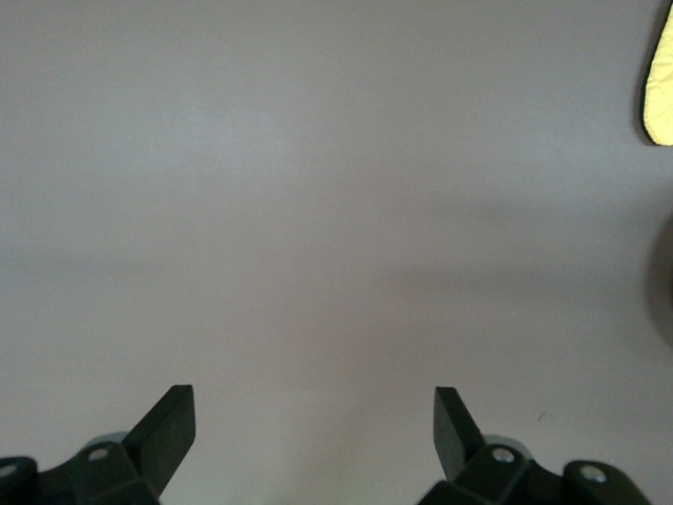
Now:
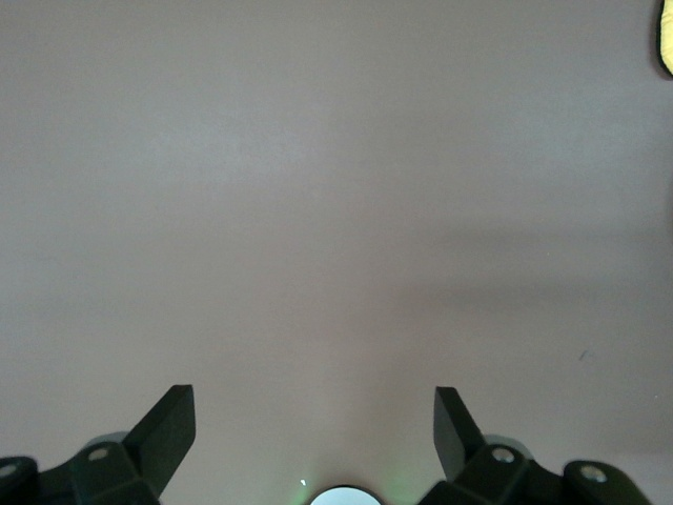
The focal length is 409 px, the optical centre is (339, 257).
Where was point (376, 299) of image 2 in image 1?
[335, 347]
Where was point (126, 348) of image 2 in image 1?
[69, 380]
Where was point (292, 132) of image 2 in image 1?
[254, 168]
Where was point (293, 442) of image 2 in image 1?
[242, 484]
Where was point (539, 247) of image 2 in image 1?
[506, 306]
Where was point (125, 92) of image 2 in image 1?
[74, 111]
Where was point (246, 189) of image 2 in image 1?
[202, 225]
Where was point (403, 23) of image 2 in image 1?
[378, 62]
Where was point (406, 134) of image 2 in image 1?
[375, 180]
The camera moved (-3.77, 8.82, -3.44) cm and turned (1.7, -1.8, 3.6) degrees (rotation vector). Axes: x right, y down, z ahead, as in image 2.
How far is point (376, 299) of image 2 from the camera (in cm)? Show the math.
In image 1: (335, 347)
Lens distortion: small
With the camera's turn undone = (335, 347) rotated by (-1.7, 1.8, -3.6) degrees = (354, 360)
Parallax in y = 360 − 299 = 61 px
Pixels from centre = 360 − 257 = 103 px
Depth = (focal length × move down − pixels from centre × move ahead) ÷ parallax = (409 × 8.82 − 103 × (-3.44)) ÷ 61 = (3607.38 − (-354.32)) ÷ 61 = 3961.7 ÷ 61 = 64.9 cm
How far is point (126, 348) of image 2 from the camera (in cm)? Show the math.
In image 1: (69, 380)
Lens distortion: small
With the camera's turn undone = (69, 380) rotated by (-1.7, 1.8, -3.6) degrees = (93, 407)
Parallax in y = 407 − 348 = 59 px
Pixels from centre = 407 − 257 = 150 px
Depth = (focal length × move down − pixels from centre × move ahead) ÷ parallax = (409 × 8.82 − 150 × (-3.44)) ÷ 59 = (3607.38 − (-516)) ÷ 59 = 4123.38 ÷ 59 = 69.9 cm
